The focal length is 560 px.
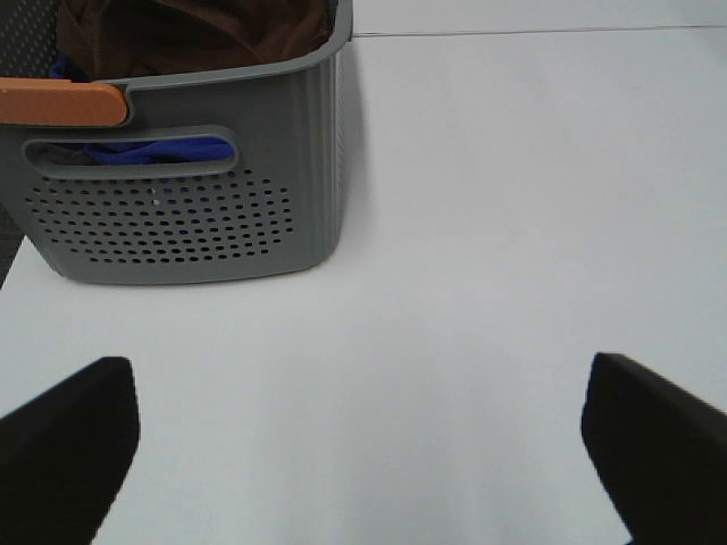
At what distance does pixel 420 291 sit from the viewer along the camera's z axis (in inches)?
17.32

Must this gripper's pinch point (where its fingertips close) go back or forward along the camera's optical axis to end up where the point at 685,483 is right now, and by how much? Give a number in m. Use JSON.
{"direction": "back", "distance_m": 0.032}

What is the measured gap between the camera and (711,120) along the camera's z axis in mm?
578

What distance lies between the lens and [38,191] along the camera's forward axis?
0.36 m

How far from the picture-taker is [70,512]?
9.5cm

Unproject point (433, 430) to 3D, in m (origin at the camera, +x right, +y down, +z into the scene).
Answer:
(0.047, 0.119, 0.367)

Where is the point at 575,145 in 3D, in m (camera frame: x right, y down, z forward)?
(0.210, -0.100, 0.553)

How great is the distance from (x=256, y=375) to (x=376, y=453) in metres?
0.10

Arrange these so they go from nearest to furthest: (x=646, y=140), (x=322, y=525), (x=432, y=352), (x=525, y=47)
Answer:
(x=322, y=525) → (x=432, y=352) → (x=646, y=140) → (x=525, y=47)

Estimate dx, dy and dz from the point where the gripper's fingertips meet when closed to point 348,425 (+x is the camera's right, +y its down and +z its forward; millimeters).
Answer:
(-9, 85, 249)

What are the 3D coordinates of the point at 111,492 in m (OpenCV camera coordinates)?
(-0.048, 0.047, 0.109)

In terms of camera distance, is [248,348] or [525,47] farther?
[525,47]

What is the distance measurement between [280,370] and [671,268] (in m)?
0.32

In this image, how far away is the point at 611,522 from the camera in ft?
1.08

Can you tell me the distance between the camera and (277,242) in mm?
414

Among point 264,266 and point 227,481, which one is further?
point 264,266

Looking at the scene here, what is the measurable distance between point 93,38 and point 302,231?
26.3cm

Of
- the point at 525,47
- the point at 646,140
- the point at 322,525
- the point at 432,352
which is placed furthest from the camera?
the point at 525,47

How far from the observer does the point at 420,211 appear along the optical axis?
0.50 meters

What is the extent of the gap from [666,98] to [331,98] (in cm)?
43.6

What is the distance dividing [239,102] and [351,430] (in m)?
0.22

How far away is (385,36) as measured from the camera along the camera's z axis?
688mm

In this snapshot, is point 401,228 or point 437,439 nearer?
point 437,439

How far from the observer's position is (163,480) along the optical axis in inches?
13.69

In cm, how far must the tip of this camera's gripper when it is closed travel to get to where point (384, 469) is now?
25.4

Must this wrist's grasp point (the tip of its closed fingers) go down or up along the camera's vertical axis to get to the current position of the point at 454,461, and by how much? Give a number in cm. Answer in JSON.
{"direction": "down", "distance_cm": 10.3}

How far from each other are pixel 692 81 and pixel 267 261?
516mm
